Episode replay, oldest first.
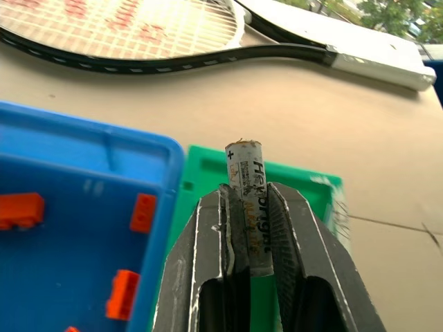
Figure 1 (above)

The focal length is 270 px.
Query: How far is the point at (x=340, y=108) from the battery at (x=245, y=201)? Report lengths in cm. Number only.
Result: 29.8
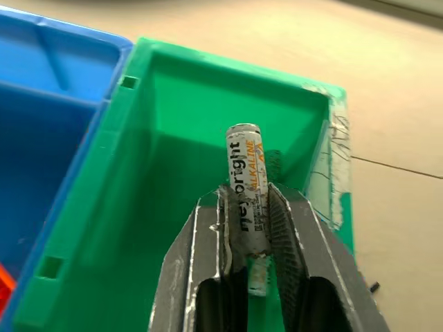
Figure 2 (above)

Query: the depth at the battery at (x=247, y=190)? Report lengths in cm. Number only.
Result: 9.3
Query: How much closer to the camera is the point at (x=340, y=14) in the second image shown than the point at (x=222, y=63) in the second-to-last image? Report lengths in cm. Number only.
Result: 5.3
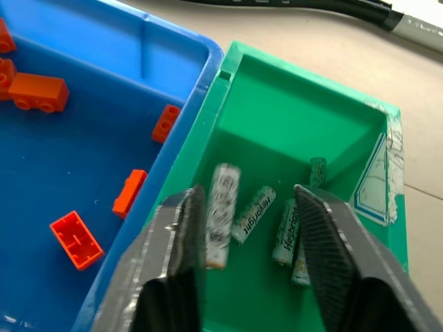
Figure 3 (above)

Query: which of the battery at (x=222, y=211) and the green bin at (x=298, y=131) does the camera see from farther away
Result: green bin
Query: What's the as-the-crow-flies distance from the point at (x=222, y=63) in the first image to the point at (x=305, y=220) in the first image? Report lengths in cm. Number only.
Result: 30.4
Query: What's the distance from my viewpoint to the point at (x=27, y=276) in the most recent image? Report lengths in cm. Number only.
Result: 15.7
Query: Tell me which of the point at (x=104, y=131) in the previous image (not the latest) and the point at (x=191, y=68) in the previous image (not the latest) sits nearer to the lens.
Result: point at (x=104, y=131) in the previous image (not the latest)
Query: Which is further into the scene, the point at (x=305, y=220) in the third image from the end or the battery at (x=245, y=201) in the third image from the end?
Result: battery at (x=245, y=201) in the third image from the end
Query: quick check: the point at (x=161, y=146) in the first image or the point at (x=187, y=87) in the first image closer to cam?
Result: point at (x=161, y=146) in the first image
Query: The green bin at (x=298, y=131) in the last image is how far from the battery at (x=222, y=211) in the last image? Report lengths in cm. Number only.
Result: 9.5
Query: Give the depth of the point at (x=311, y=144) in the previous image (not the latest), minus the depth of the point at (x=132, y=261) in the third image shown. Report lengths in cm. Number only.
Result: 9.4
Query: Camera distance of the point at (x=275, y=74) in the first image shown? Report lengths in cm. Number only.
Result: 34.8
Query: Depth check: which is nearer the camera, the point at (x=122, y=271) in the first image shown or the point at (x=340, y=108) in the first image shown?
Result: point at (x=122, y=271) in the first image shown
